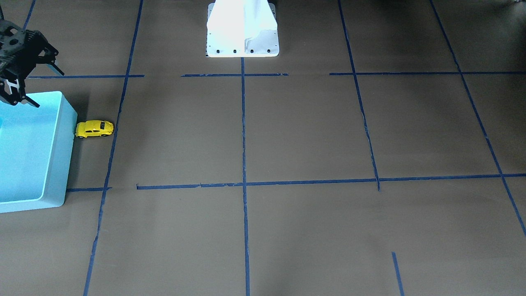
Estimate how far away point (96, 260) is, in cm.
73.3
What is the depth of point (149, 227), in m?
0.774
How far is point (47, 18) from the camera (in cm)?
106.2
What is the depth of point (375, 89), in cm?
99.9
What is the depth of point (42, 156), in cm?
83.5
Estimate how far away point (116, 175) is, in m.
0.826
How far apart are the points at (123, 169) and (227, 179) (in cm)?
30.8
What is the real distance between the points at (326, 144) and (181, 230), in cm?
50.2
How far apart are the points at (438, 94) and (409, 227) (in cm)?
50.4
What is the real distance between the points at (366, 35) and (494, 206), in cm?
72.5
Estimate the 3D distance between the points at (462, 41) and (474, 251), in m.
0.809
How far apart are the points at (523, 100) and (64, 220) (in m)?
1.534
